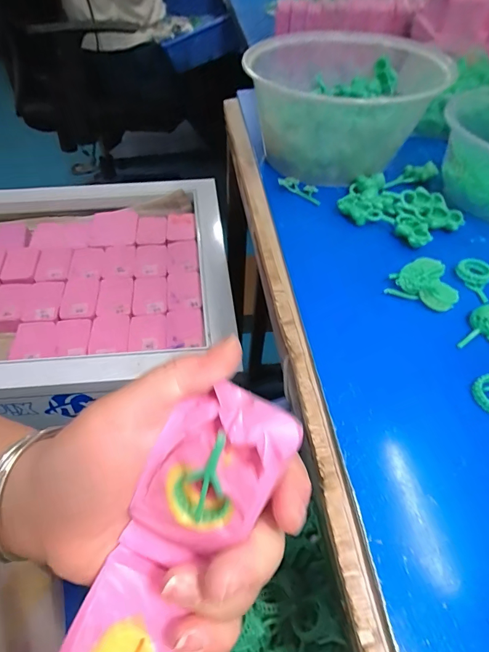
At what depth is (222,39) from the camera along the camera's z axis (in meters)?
1.011

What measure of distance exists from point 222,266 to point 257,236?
0.251 m

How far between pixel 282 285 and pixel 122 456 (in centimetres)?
17.8

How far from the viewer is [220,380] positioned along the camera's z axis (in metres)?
0.138

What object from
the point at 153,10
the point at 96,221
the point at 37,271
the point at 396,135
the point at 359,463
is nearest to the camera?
the point at 359,463

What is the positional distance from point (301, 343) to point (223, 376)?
0.114 m

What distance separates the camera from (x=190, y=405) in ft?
0.470

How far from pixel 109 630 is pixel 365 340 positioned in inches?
8.03

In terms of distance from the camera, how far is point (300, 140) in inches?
13.92

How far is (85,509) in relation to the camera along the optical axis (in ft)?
0.435

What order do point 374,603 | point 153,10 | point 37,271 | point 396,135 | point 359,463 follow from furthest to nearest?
point 153,10 > point 37,271 > point 396,135 > point 359,463 > point 374,603

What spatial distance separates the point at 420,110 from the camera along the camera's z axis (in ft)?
1.044

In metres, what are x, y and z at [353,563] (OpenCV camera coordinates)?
(0.047, 0.105, 0.163)

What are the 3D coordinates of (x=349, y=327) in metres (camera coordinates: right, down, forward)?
(0.068, 0.003, 0.258)

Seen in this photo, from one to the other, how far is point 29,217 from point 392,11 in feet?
1.938

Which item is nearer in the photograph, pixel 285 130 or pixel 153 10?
pixel 285 130

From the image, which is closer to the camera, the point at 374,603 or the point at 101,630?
the point at 101,630

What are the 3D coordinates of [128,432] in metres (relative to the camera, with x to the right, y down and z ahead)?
(-0.043, 0.040, 0.133)

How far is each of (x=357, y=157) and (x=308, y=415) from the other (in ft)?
0.776

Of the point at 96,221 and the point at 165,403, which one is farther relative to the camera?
the point at 96,221

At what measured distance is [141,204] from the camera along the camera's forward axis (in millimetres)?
653

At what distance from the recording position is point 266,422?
13.3cm

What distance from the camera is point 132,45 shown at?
1012mm
